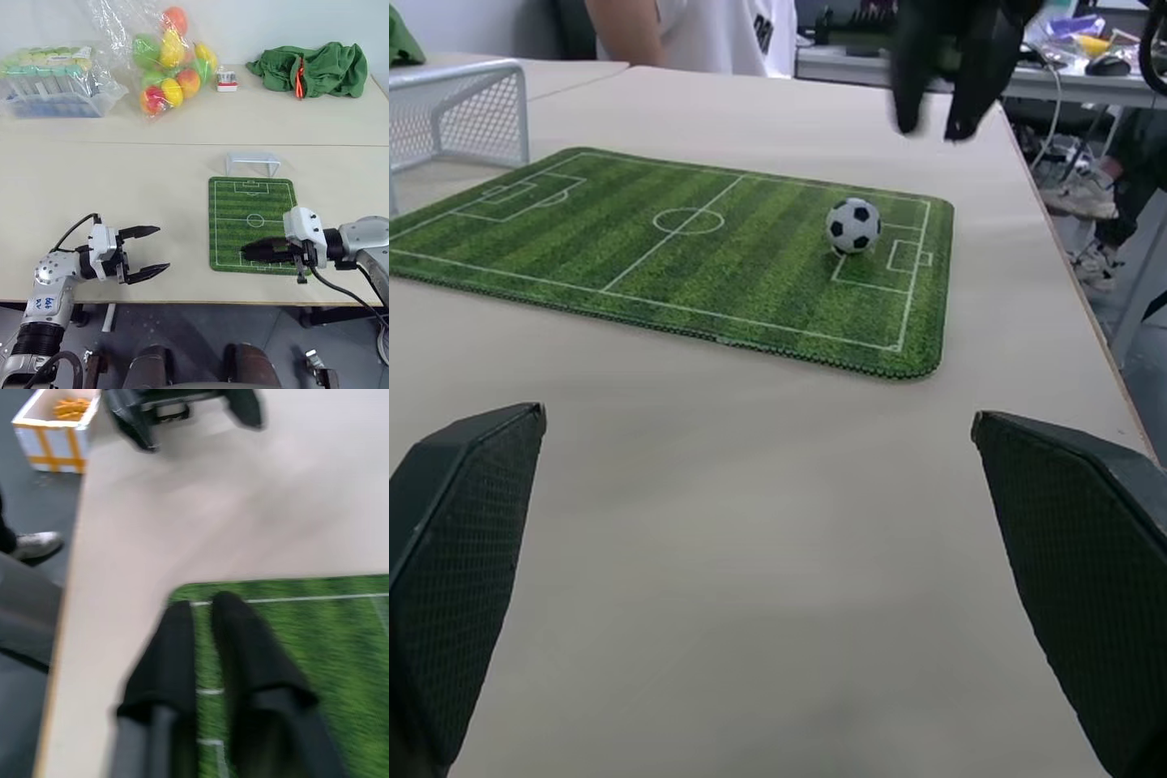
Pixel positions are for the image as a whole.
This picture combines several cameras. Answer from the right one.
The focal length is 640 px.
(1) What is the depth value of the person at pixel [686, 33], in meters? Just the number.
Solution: 1.017
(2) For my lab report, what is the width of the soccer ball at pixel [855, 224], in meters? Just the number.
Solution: 0.021
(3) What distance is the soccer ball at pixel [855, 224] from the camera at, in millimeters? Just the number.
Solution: 255
